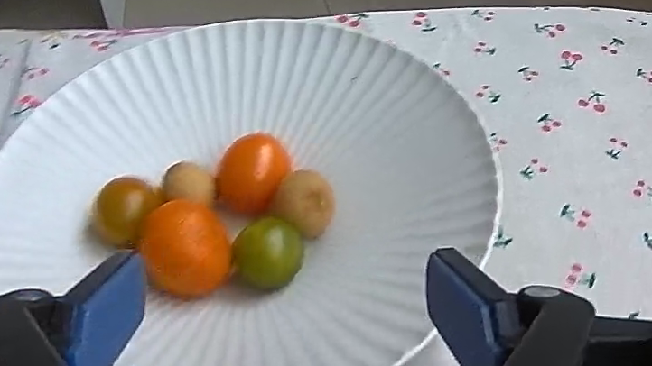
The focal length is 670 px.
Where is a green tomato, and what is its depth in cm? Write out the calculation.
Position in the image: (269, 251)
Opposite edges: (268, 217), (268, 291)
Size in pixels = 291 - 217 = 74 px
Actual size ≈ 2.8 cm
Distance from the camera = focal length * actual size / size in pixels = 670 * 2.8 / 74 = 25.4 cm
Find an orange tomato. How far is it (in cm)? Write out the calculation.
Position in the image: (252, 174)
Opposite edges: (231, 212), (271, 135)
Size in pixels = sqrt((271 - 231)^2 + (212 - 135)^2) = 87 px
Actual size ≈ 3.6 cm
Distance from the camera = focal length * actual size / size in pixels = 670 * 3.6 / 87 = 27.7 cm
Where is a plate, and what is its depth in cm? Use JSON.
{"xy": [111, 127], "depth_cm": 31.1}
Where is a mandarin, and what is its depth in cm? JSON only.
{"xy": [184, 246], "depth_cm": 24.1}
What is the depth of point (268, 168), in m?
0.277
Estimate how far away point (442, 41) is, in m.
0.372
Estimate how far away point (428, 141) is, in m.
0.273
